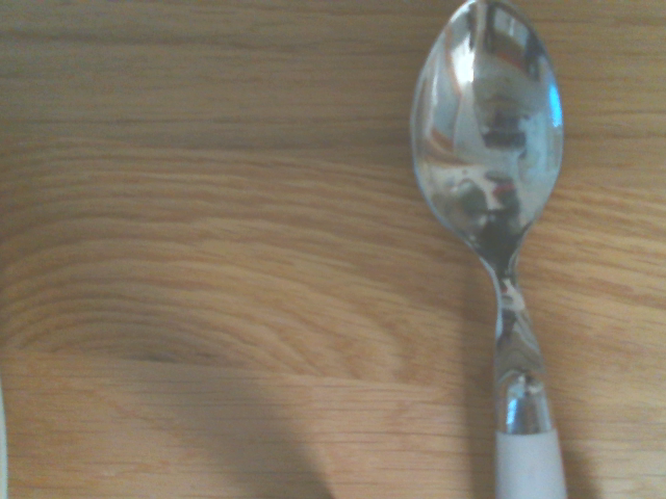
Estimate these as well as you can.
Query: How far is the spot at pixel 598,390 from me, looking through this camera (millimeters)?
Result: 147 millimeters
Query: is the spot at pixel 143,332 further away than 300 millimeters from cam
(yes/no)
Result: no
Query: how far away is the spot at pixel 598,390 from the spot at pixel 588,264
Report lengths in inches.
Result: 1.2 inches
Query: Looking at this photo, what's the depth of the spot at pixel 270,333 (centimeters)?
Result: 14.9 centimeters
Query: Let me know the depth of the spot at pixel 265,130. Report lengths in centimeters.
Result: 14.8 centimeters
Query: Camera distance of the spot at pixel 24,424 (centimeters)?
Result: 14.9 centimeters
